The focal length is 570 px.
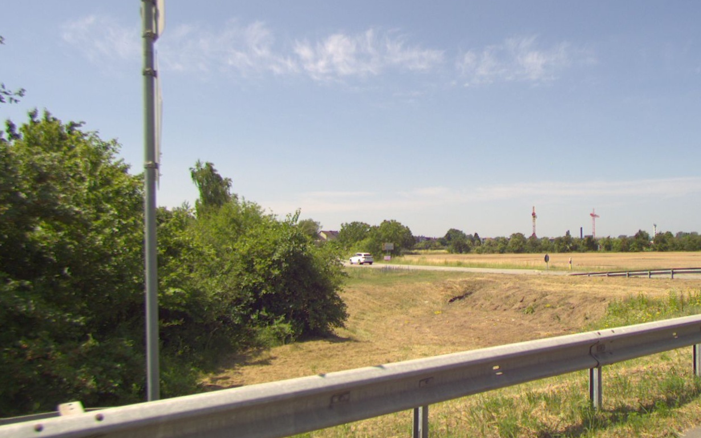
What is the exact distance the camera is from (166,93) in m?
3.36

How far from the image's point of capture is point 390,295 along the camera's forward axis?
33560 millimetres

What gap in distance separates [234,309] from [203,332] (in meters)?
1.86

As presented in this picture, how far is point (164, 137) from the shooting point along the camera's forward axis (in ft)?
11.2

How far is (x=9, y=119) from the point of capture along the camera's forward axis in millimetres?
24155

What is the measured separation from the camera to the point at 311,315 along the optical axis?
600 inches

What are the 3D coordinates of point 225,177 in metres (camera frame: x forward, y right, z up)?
(54.56, -11.49, 3.73)

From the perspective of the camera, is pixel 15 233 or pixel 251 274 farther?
pixel 251 274

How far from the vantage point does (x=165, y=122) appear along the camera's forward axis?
3.81 m

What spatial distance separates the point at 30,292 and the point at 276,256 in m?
7.64

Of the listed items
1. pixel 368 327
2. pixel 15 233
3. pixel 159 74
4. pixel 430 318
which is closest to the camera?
pixel 159 74

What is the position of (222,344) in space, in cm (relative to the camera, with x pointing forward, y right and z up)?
(1349, -293, -283)

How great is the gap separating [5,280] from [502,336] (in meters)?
19.7

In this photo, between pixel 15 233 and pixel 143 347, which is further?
pixel 143 347

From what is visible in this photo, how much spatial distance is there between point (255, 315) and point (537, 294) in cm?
1921

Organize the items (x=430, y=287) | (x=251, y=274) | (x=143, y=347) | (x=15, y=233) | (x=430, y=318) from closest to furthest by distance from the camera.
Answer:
(x=15, y=233) < (x=143, y=347) < (x=251, y=274) < (x=430, y=318) < (x=430, y=287)

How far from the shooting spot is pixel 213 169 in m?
54.4

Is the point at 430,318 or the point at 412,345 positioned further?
the point at 430,318

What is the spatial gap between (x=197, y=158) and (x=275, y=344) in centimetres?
4297

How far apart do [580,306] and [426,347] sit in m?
8.72

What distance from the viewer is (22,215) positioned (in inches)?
308

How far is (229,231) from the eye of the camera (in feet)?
53.3

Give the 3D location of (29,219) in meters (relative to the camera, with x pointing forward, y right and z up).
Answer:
(8.34, -4.38, -0.01)
